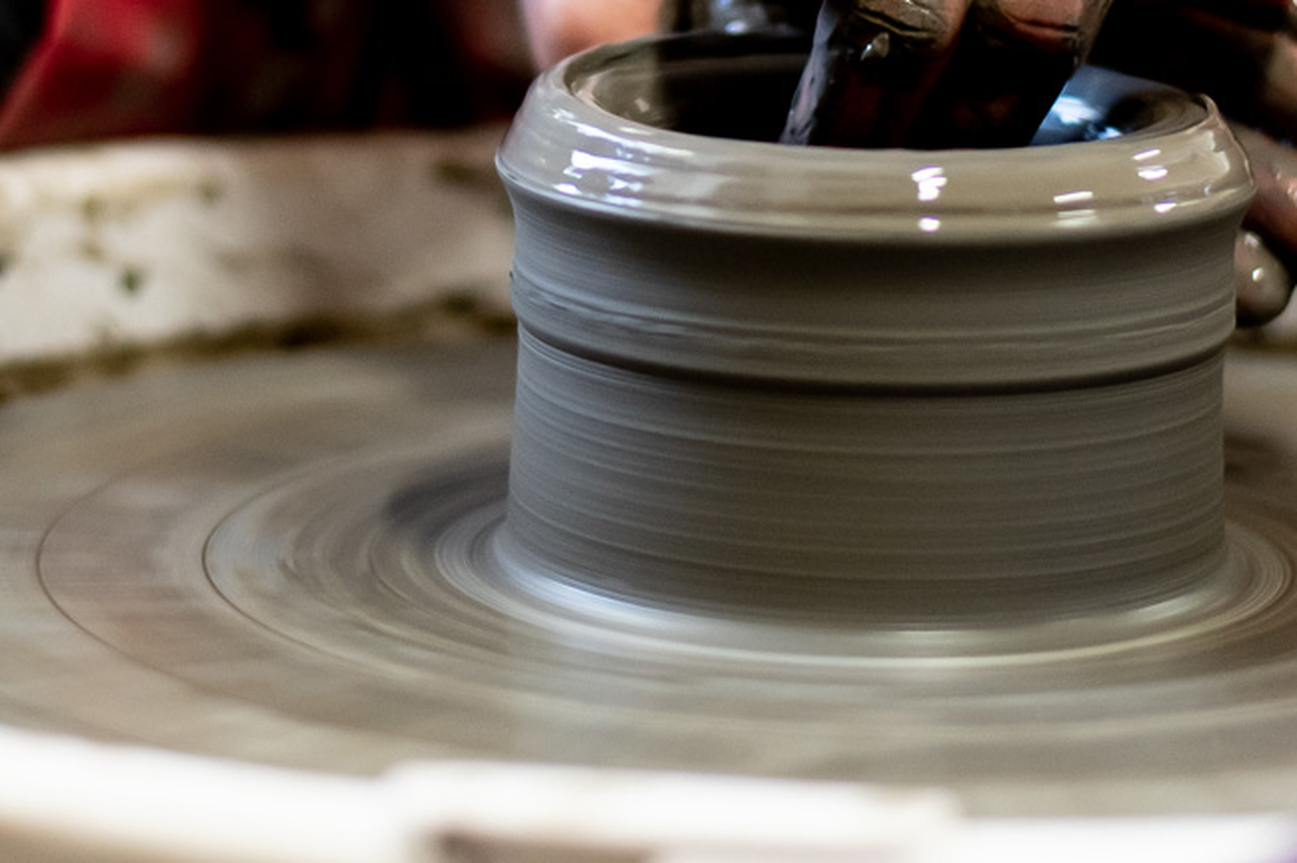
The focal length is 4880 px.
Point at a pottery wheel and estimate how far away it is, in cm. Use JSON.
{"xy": [1172, 700], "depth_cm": 63.7}
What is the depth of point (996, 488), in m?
0.652
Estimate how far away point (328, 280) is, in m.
0.834
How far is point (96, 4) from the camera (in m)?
0.832
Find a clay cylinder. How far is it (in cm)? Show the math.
Pixel: (862, 348)
Edge pixels: (516, 316), (1214, 386)
Size in pixels = √((1214 - 516)² + (386 - 316)²) = 702 px
Actual size ≈ 9.4 cm
Distance from the camera = focal length × actual size / size in pixels = 4880 × 9.4 / 702 = 65.3 cm
